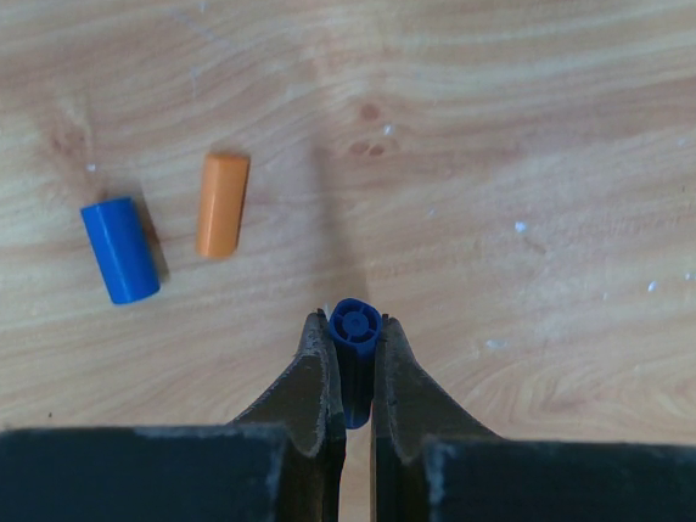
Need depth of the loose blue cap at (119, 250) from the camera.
6.2 in
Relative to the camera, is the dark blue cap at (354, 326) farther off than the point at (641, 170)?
no
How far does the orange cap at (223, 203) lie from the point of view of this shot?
6.2 in
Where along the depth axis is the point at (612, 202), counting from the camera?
6.3 in
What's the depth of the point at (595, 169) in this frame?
6.2 in
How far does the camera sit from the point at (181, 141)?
6.4 in
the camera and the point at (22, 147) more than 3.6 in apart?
yes
